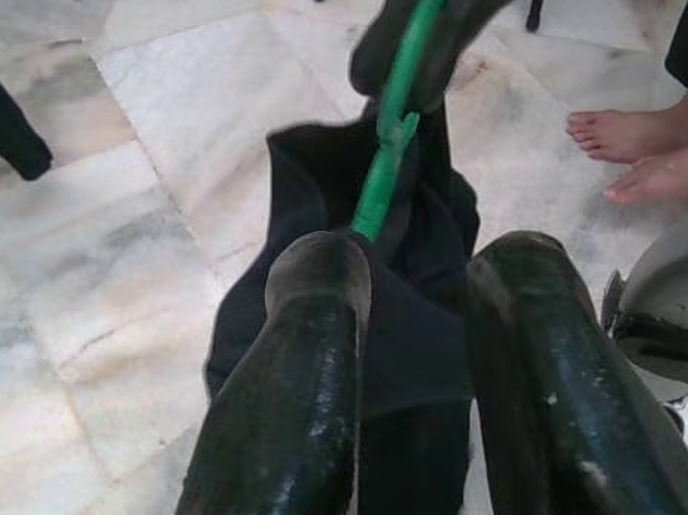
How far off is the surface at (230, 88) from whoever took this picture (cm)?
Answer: The depth is 103.3 centimeters.
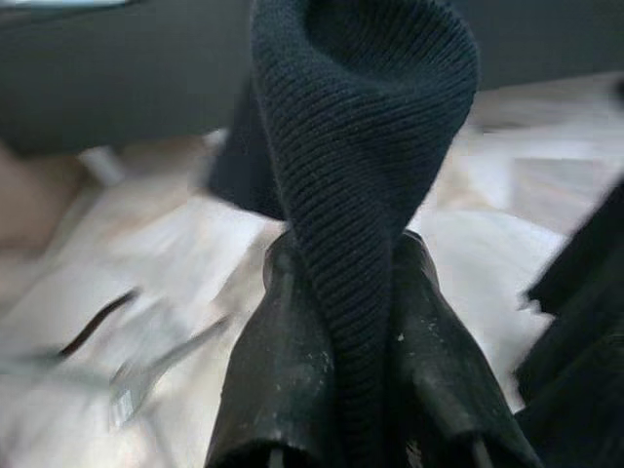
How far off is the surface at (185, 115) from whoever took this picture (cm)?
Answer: The depth is 91.6 centimeters.
